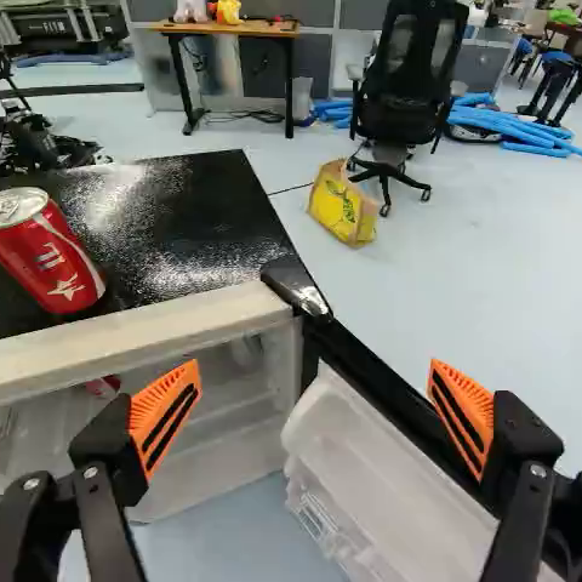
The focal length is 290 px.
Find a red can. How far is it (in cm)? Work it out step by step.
Position in the image: (17, 223)
Endpoints: (11, 273), (67, 227)
Span in pixels = sqrt((67 - 11)^2 + (273 - 227)^2) = 72 px
True span: about 5.7 cm
Depth = focal length * true span / span in pixels = 290 * 5.7 / 72 = 23.0 cm
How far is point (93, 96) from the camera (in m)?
3.062
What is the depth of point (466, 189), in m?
2.115
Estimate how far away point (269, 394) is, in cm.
65.5
